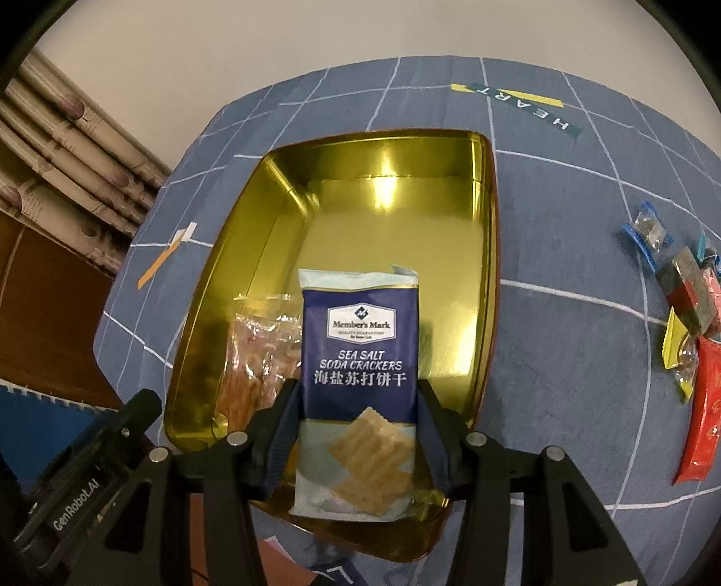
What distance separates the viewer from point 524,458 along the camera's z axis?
0.066m

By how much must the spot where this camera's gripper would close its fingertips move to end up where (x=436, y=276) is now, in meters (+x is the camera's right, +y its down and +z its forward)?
(0.050, -0.059, 0.039)

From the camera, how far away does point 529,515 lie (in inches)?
2.06

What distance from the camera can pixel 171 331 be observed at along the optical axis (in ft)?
0.738

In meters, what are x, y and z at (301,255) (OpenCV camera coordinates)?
(-0.042, -0.043, 0.207)

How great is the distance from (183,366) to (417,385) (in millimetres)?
149

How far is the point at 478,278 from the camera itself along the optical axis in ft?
0.519

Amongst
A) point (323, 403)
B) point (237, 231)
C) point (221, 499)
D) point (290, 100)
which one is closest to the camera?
point (221, 499)

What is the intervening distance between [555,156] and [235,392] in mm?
303

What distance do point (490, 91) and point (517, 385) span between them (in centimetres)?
31.0

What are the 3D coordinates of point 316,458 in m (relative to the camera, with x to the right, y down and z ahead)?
(-0.016, 0.061, 0.103)

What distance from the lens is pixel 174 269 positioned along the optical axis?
24.9 cm

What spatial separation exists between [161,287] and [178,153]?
2.404 ft

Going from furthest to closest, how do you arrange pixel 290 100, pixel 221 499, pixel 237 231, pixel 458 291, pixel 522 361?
pixel 290 100
pixel 237 231
pixel 458 291
pixel 522 361
pixel 221 499

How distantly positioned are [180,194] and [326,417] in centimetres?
41.6

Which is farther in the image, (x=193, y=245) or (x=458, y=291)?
(x=193, y=245)

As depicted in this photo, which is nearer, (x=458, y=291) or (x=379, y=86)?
(x=458, y=291)

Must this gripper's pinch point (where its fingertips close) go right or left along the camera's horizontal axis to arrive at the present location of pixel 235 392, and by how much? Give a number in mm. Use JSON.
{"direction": "left", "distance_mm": 71}

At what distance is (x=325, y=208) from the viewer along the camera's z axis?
0.216 m

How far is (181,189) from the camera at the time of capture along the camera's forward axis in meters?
0.345

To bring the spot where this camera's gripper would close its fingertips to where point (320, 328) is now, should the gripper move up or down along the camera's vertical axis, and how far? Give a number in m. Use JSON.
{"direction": "up", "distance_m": 0.029}

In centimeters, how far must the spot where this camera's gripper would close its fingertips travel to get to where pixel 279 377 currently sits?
4.1

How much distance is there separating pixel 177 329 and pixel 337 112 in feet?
0.992

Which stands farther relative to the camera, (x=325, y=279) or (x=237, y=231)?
(x=237, y=231)

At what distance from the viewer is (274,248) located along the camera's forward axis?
21.8 centimetres

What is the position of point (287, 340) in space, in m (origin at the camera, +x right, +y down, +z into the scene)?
(-0.036, 0.015, 0.144)

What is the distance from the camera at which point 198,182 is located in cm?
32.8
